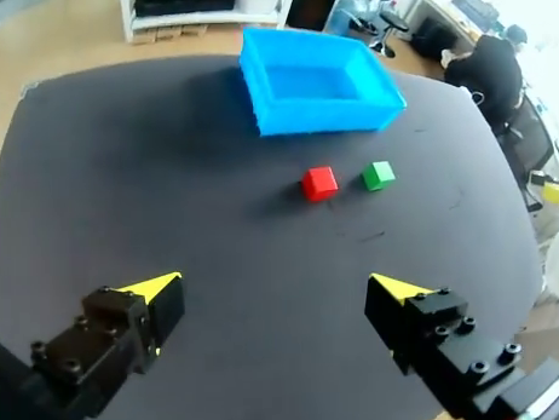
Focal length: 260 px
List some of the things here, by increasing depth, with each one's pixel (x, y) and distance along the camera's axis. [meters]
- red cube: [318, 183]; 0.289 m
- green cube: [378, 176]; 0.317 m
- blue plastic bin: [298, 82]; 0.396 m
- cardboard box: [142, 36]; 1.324 m
- cardboard box: [171, 32]; 1.390 m
- white metal shelf: [232, 16]; 1.457 m
- cardboard box: [199, 29]; 1.460 m
- office chair: [392, 21]; 1.667 m

